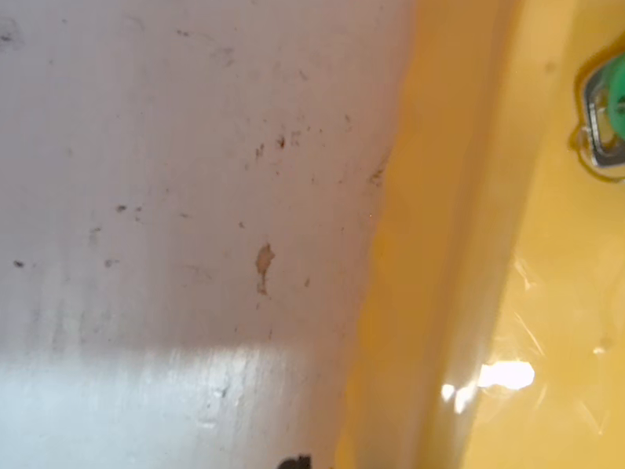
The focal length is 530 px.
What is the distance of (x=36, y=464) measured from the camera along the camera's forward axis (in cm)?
12.3

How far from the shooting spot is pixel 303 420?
132 mm

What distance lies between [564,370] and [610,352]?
14 millimetres

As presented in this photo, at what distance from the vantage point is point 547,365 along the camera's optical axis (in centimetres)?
13.4

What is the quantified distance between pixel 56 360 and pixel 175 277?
29mm

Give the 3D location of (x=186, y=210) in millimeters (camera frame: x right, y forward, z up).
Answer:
(-25, 110, 5)

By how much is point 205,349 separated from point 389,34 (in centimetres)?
7.5

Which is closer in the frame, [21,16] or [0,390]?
[21,16]

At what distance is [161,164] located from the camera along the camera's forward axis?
4.19 inches

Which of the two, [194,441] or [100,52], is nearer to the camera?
[100,52]

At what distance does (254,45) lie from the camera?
102 millimetres

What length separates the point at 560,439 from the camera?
0.14 metres

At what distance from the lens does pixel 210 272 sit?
11.5 centimetres

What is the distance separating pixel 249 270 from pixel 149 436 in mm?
43

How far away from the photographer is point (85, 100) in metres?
0.10

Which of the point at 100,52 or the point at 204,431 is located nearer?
the point at 100,52

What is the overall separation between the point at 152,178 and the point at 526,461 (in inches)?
4.64

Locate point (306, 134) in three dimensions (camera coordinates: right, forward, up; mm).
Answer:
(-1, 109, 20)

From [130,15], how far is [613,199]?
11.3 cm

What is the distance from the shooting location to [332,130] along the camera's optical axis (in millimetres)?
110

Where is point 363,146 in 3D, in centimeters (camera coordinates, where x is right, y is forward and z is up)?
(1.1, 11.2, 1.8)
